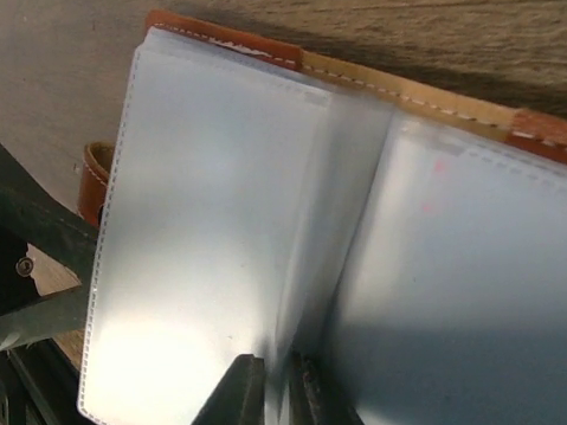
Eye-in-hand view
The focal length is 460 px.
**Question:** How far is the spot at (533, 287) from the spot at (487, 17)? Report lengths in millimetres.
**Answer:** 40

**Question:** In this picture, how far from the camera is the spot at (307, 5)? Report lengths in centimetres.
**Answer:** 9.4

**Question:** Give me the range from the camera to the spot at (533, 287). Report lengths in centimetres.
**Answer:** 6.4

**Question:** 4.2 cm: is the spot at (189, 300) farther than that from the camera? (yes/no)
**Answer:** Yes.

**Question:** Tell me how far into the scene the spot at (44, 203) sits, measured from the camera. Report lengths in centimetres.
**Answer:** 11.6

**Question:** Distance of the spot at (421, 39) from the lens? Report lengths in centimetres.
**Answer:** 7.7

